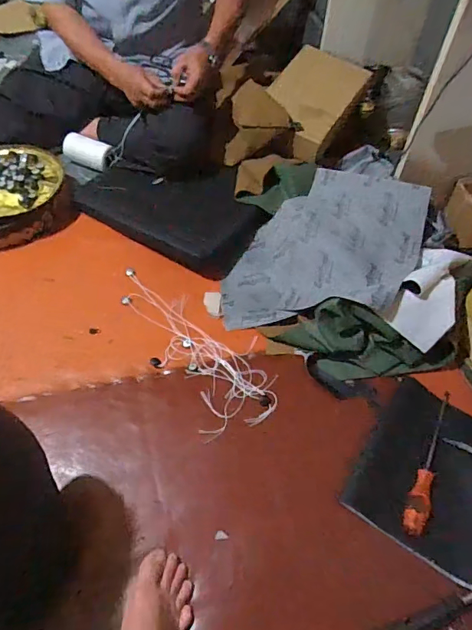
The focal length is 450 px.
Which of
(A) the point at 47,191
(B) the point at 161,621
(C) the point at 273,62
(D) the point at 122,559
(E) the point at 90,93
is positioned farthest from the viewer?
(C) the point at 273,62

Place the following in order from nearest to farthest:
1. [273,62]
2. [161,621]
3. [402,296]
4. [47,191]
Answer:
[161,621] → [402,296] → [47,191] → [273,62]

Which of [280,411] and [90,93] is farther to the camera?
[90,93]

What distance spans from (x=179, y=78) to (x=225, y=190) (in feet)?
0.84

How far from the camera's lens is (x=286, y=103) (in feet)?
3.64

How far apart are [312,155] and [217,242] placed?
1.000 ft

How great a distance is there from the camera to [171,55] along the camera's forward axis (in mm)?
1108

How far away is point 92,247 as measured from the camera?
100.7 centimetres

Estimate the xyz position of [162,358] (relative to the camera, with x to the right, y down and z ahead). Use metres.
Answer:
(-0.142, 0.083, 0.864)

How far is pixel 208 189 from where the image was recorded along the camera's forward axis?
3.506 feet

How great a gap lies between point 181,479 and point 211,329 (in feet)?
0.97

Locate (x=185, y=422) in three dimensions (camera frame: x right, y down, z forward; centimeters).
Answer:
(-9.1, 19.1, 79.9)

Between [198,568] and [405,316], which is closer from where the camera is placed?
[198,568]

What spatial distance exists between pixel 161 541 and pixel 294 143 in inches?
33.65

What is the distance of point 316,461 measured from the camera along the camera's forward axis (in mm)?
769

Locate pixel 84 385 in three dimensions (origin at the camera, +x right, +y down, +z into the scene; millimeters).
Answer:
(-283, 133, 842)

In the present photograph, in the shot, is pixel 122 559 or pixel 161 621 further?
pixel 122 559

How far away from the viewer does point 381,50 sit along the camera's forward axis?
1.16 meters

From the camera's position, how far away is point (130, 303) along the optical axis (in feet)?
3.06

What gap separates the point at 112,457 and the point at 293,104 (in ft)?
2.96

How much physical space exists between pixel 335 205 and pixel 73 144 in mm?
672

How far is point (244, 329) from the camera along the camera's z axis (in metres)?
0.90

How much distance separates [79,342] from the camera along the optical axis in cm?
88.1
